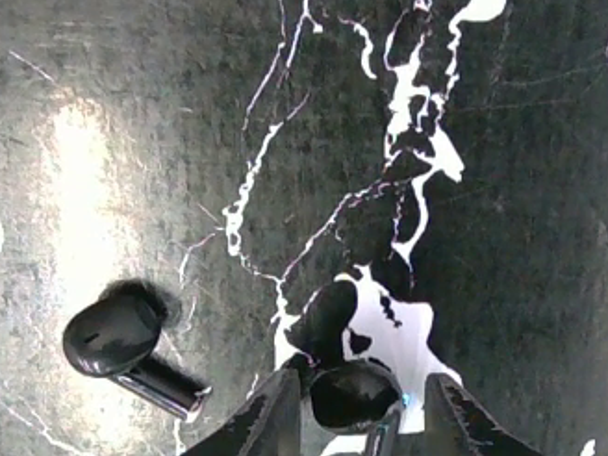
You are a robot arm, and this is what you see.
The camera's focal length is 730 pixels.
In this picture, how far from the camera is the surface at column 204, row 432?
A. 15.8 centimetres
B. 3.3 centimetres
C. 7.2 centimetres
A
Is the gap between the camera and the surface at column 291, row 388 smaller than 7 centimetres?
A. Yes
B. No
B
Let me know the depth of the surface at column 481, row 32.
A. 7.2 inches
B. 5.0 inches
B
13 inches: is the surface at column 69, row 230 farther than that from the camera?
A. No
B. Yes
A
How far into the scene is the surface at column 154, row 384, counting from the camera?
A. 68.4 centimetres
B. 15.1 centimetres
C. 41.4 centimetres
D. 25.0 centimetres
B
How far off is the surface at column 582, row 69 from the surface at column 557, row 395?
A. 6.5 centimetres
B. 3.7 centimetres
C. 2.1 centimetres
A
